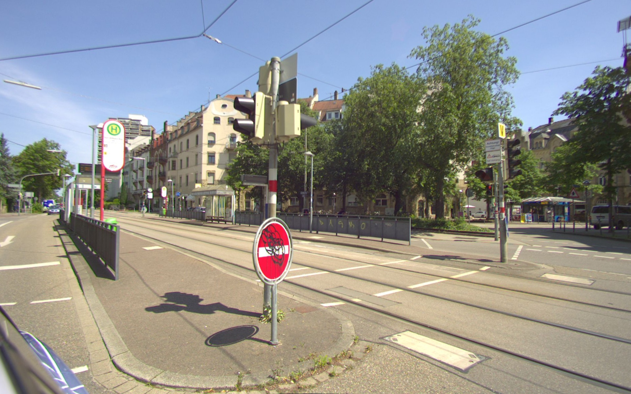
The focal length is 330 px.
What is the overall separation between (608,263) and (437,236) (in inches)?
383

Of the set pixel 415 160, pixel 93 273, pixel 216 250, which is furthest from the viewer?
pixel 415 160

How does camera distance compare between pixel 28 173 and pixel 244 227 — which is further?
pixel 28 173

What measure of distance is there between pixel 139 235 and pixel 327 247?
45.5 feet

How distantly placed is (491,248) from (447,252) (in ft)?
12.7

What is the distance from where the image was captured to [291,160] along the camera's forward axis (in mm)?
34609

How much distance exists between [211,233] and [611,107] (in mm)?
27535

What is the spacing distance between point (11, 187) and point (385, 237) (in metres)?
66.9

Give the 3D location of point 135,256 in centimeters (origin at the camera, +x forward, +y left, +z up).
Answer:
(1002, 536, -180)

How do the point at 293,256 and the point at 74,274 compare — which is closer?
the point at 74,274

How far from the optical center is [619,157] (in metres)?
20.4

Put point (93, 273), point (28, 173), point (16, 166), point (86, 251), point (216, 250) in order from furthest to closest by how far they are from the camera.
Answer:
point (16, 166), point (28, 173), point (216, 250), point (86, 251), point (93, 273)

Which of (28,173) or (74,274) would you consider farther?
(28,173)

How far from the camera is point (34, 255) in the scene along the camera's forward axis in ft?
36.6

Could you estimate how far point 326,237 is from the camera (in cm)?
1607

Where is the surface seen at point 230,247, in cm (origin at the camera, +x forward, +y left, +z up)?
(1417, 348, -217)

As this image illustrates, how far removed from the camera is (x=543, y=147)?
60959mm

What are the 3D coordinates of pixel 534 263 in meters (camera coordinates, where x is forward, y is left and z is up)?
(10.19, -6.96, -2.04)

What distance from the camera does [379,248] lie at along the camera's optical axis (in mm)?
12933

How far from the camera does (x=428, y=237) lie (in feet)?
67.1

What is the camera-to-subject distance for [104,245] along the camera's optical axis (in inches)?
282

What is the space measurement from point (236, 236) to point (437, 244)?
1140cm

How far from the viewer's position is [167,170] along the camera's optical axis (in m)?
69.2
